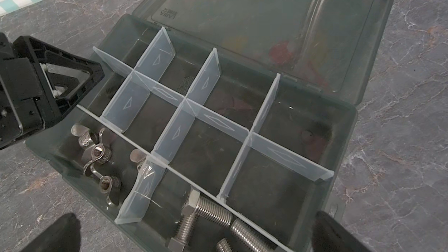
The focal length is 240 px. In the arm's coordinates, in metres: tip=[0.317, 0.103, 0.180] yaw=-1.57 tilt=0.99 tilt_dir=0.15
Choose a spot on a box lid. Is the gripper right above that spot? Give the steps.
Box lid: at (298, 14)
Spot straight below the gripper: (230, 233)
Error right in the picture ~ 0.111 m
Error up in the picture ~ 0.245 m
Picture right, in the arm's axes = (cos(yaw), sin(yaw)) = (cos(-1.57), sin(-1.57)) = (0.001, -1.000)
Picture up, in the arm's axes = (-sin(yaw), cos(yaw)) = (1.000, 0.001)
Move = error right * picture right + error up * picture up = 0.111 * (0.001, -1.000) + 0.245 * (1.000, 0.001) = (0.245, -0.111) m
Goal = tip + move = (0.317, 0.103) + (0.245, -0.111) = (0.562, -0.008) m
Length of the move = sqrt(0.245**2 + (-0.111)**2) = 0.269 m
Lined up (within 0.02 m)? 0.269 >= 0.02, so no
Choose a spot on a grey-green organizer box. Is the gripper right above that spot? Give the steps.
Grey-green organizer box: at (238, 61)
Spot straight below the gripper: (230, 233)
Error right in the picture ~ 0.025 m
Error up in the picture ~ 0.157 m
Picture right, in the arm's axes = (cos(yaw), sin(yaw)) = (cos(-1.57), sin(-1.57)) = (0.001, -1.000)
Picture up, in the arm's axes = (-sin(yaw), cos(yaw)) = (1.000, 0.001)
Move = error right * picture right + error up * picture up = 0.025 * (0.001, -1.000) + 0.157 * (1.000, 0.001) = (0.157, -0.025) m
Goal = tip + move = (0.317, 0.103) + (0.157, -0.025) = (0.474, 0.078) m
Length of the move = sqrt(0.157**2 + (-0.025)**2) = 0.159 m
Lined up (within 0.02 m)? 0.159 >= 0.02, so no
